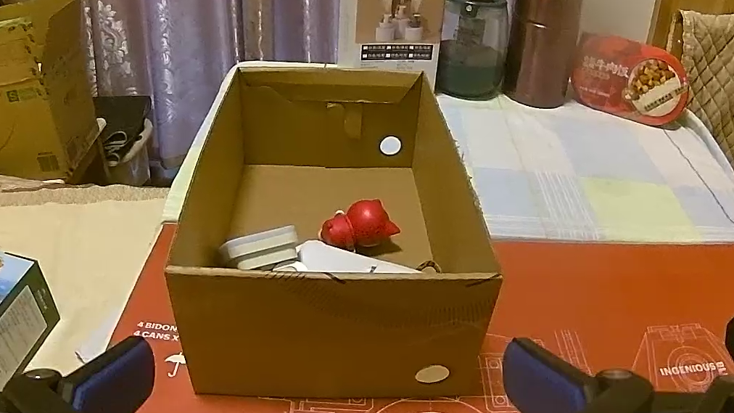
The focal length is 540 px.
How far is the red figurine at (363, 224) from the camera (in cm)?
51.5
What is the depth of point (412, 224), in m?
0.576
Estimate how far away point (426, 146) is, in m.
0.567
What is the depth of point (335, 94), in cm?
60.3
